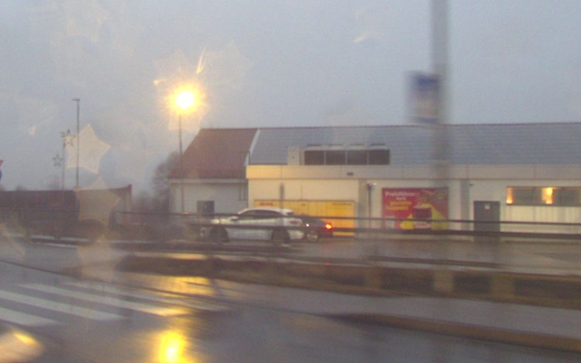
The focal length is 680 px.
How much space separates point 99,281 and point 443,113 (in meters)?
7.00

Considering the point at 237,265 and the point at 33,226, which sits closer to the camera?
the point at 33,226

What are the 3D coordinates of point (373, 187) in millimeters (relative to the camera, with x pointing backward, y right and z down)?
(-39598, 4411, 296)

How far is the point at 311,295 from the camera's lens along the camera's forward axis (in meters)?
11.8

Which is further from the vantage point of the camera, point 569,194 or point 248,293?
point 569,194

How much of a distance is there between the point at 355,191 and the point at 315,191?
218 cm

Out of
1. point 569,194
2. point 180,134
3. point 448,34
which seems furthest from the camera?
point 569,194

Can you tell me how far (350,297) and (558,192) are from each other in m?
30.4

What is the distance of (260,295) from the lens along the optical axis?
38.8 feet

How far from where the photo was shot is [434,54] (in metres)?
11.2

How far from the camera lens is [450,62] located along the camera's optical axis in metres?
11.1

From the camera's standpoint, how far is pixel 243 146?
2112 inches

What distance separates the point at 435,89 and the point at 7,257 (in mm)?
7565

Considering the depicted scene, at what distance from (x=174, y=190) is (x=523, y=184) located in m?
20.8

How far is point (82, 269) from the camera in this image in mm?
14756

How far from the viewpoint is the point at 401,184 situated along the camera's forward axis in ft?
130

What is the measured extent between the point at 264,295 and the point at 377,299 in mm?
1835

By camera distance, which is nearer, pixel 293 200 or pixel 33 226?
pixel 33 226

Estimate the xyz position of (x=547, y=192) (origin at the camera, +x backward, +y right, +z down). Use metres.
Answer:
(-39.23, 13.04, 0.53)

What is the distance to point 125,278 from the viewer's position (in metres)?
13.6

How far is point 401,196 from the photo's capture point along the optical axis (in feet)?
130

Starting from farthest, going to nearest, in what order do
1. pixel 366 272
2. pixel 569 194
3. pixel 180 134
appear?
pixel 569 194, pixel 180 134, pixel 366 272

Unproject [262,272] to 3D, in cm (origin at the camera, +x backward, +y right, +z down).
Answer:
(-1463, -61, 188)
